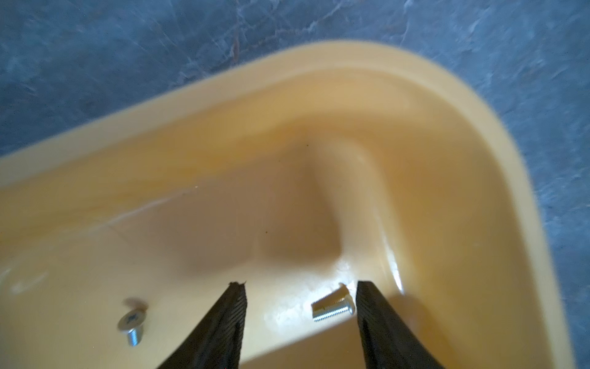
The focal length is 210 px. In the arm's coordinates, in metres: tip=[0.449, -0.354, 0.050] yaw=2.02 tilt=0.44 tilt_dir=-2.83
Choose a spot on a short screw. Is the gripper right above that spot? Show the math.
Short screw: at (333, 308)
Going straight down, the gripper lands at: (295, 274)
Gap right in the image ≈ 0.021 m
Gap up in the image ≈ -0.020 m
Image right, in the arm's axes = (cos(yaw), sin(yaw)) = (cos(2.02), sin(2.02)) = (-0.434, 0.901)
Image up, in the arm's axes = (-sin(yaw), cos(yaw)) = (-0.901, -0.434)
Move = gap right × image right + gap up × image up = 0.021 × (-0.434, 0.901) + (-0.020) × (-0.901, -0.434) = (0.009, 0.028) m
New position = tip + move = (0.449, -0.354) + (0.009, 0.028) = (0.458, -0.326) m
Distance to move = √(0.009² + 0.028²) = 0.029 m
Lined up (within 0.02 m)? 0.029 ≥ 0.02, so no
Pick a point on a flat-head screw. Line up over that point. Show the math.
Flat-head screw: at (130, 322)
Going straight down, the gripper lands at: (295, 274)
Gap right in the image ≈ -0.086 m
Gap up in the image ≈ -0.020 m
Image right, in the arm's axes = (cos(yaw), sin(yaw)) = (cos(2.02), sin(2.02)) = (-0.434, 0.901)
Image up, in the arm's axes = (-sin(yaw), cos(yaw)) = (-0.901, -0.434)
Move = gap right × image right + gap up × image up = -0.086 × (-0.434, 0.901) + (-0.020) × (-0.901, -0.434) = (0.055, -0.069) m
New position = tip + move = (0.449, -0.354) + (0.055, -0.069) = (0.504, -0.423) m
Distance to move = √(0.055² + (-0.069)²) = 0.088 m
Lined up before moving (within 0.02 m)? 0.088 ≥ 0.02, so no
